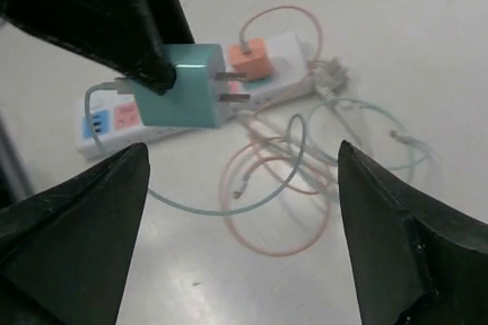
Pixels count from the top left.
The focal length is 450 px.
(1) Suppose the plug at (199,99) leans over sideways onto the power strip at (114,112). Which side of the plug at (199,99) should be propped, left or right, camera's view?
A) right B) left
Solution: B) left
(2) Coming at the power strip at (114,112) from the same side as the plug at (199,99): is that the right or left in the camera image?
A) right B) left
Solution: A) right
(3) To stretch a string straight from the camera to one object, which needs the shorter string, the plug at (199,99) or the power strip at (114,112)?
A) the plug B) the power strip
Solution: A) the plug
